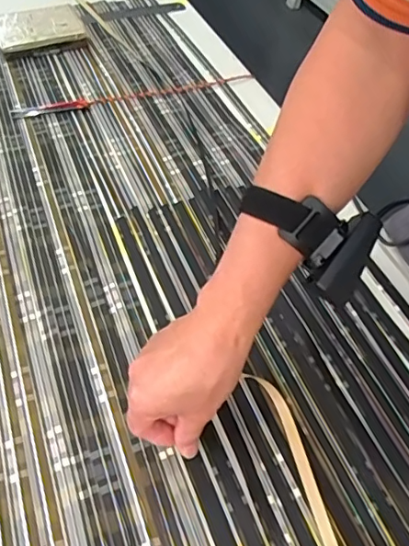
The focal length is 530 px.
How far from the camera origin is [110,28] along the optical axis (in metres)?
0.884

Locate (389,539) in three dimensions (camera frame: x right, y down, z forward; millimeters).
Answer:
(133, 192, 439)

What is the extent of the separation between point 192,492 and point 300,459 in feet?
0.301

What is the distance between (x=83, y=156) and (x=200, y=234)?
197 millimetres

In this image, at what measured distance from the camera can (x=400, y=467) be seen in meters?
0.472

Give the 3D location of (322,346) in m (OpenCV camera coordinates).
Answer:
(0.108, 0.066, 0.527)

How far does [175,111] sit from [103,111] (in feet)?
0.338

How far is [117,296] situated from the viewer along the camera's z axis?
542 mm

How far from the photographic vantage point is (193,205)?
63.3 cm

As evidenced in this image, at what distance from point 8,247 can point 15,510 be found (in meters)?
0.264

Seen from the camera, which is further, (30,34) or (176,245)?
(30,34)

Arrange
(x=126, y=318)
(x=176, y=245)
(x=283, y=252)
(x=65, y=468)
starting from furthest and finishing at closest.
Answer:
(x=176, y=245) → (x=126, y=318) → (x=65, y=468) → (x=283, y=252)

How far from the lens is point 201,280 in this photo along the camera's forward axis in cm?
57.6

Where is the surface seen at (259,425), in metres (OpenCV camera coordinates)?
(0.044, 0.124, 0.476)

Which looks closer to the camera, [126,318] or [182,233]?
[126,318]

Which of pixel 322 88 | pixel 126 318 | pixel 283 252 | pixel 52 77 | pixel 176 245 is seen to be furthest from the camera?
pixel 52 77

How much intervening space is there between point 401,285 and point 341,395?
14.6 centimetres

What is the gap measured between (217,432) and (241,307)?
13.4cm

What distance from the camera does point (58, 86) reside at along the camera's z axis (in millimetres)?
764

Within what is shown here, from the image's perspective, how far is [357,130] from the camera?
35.4 cm

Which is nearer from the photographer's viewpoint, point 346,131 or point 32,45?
point 346,131

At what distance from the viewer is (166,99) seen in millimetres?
758

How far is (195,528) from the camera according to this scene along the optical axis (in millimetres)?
428
